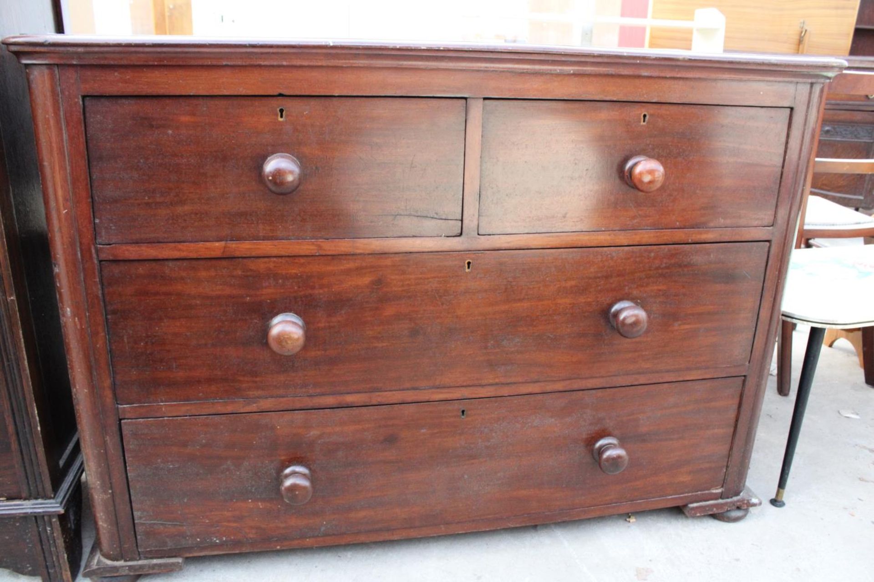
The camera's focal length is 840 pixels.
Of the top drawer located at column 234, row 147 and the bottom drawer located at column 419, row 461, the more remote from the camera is the bottom drawer.
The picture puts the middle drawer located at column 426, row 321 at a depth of 1.3 meters.
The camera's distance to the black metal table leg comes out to 1.6 meters.
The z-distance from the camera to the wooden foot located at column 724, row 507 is 1.5 meters.
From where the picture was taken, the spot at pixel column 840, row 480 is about 1.7 meters away.
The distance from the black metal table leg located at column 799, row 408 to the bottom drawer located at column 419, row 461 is 0.7 meters.
